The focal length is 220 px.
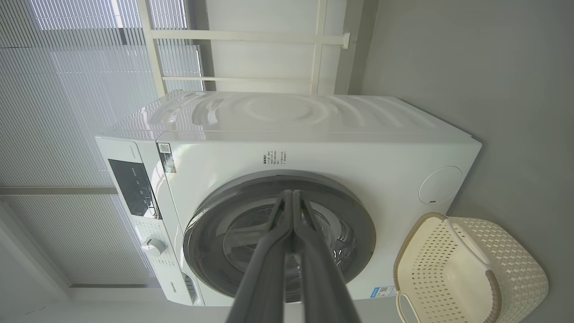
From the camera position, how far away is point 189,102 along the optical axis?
2.123ft

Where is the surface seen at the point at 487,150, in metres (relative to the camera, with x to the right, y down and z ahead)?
(0.452, -0.066, 0.479)

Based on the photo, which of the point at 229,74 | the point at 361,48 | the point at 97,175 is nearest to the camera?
the point at 361,48

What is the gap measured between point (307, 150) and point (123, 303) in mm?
2486

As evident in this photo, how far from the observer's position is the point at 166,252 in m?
0.580

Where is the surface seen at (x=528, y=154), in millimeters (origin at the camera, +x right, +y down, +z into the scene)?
(460, -49, 396)

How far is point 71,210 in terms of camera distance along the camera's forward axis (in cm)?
167.1

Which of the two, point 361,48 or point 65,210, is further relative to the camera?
point 65,210

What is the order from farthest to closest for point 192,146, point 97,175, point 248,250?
point 97,175
point 248,250
point 192,146

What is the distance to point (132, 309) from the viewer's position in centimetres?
192.8

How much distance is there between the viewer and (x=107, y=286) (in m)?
2.120

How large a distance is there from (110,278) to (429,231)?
2691 millimetres

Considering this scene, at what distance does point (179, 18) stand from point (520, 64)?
138.7cm

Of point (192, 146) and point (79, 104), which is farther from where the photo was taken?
point (79, 104)

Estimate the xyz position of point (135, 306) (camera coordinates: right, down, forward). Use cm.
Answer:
(-137.1, 115.2, 196.2)

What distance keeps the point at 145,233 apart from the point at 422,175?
679 mm

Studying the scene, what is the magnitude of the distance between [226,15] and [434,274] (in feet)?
4.640

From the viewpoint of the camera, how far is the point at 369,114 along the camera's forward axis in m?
0.643

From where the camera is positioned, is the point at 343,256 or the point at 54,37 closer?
the point at 343,256

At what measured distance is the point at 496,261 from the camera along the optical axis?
359mm

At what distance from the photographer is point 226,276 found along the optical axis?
24.30 inches

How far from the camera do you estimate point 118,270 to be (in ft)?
6.652

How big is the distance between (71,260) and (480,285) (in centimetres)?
284.3
